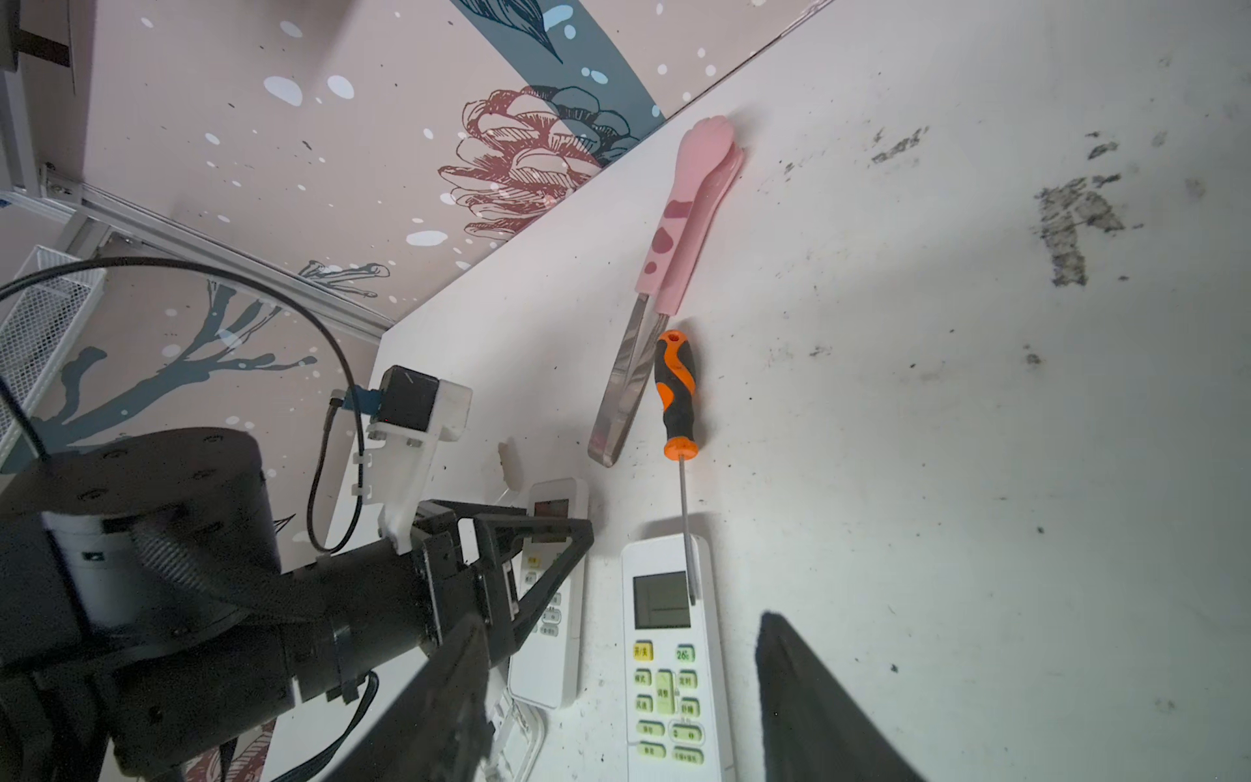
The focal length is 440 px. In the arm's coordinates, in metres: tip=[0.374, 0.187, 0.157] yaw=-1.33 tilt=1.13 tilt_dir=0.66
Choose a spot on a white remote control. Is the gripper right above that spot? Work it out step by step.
White remote control: at (675, 674)
Where the gripper would land: (835, 637)
Offset right in the picture ~ -0.074 m
Offset up in the picture ~ -0.014 m
Picture right, in the arm's axes = (cos(yaw), sin(yaw)) = (cos(-1.33), sin(-1.33)) = (0.238, -0.971)
Picture up, in the arm's axes = (-sin(yaw), cos(yaw)) = (0.971, 0.238)
Move = offset right * picture right + offset up * picture up = -0.074 * (0.238, -0.971) + (-0.014) * (0.971, 0.238) = (-0.031, 0.069) m
Target = tip + move = (0.374, 0.187) + (-0.031, 0.069) = (0.343, 0.256) m
Length of the move = sqrt((-0.031)**2 + 0.069**2) = 0.076 m
Lined up (within 0.02 m)? 0.076 >= 0.02, so no
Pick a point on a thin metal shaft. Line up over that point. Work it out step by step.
Thin metal shaft: at (679, 457)
Where the gripper would land: (835, 637)
Offset right in the picture ~ -0.061 m
Offset up in the picture ~ 0.087 m
Picture right, in the arm's axes = (cos(yaw), sin(yaw)) = (cos(-1.33), sin(-1.33)) = (0.238, -0.971)
Picture up, in the arm's axes = (-sin(yaw), cos(yaw)) = (0.971, 0.238)
Move = offset right * picture right + offset up * picture up = -0.061 * (0.238, -0.971) + 0.087 * (0.971, 0.238) = (0.070, 0.080) m
Target = tip + move = (0.374, 0.187) + (0.070, 0.080) = (0.444, 0.267) m
Length of the move = sqrt(0.070**2 + 0.080**2) = 0.106 m
Lined up already (within 0.02 m)? 0.106 >= 0.02, so no
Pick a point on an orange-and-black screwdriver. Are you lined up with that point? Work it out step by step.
Orange-and-black screwdriver: at (675, 376)
Where the gripper would land: (835, 637)
Offset right in the picture ~ -0.055 m
Offset up in the picture ~ 0.132 m
Picture right, in the arm's axes = (cos(yaw), sin(yaw)) = (cos(-1.33), sin(-1.33)) = (0.238, -0.971)
Picture up, in the arm's axes = (-sin(yaw), cos(yaw)) = (0.971, 0.238)
Move = offset right * picture right + offset up * picture up = -0.055 * (0.238, -0.971) + 0.132 * (0.971, 0.238) = (0.115, 0.085) m
Target = tip + move = (0.374, 0.187) + (0.115, 0.085) = (0.489, 0.272) m
Length of the move = sqrt(0.115**2 + 0.085**2) = 0.143 m
Lined up (within 0.02 m)? 0.143 >= 0.02, so no
